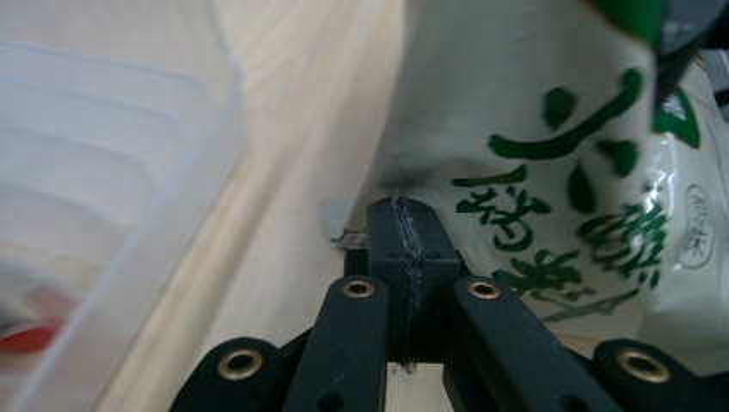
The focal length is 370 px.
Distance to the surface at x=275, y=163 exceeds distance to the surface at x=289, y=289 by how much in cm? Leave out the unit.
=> 4.5
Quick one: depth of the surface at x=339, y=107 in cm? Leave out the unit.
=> 25.8
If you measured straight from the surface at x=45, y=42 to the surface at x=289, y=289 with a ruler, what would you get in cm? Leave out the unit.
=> 29.9
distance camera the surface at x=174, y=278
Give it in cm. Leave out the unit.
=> 18.5
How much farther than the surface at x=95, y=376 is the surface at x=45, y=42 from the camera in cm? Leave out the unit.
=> 15.2
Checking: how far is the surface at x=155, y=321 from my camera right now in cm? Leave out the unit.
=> 17.3
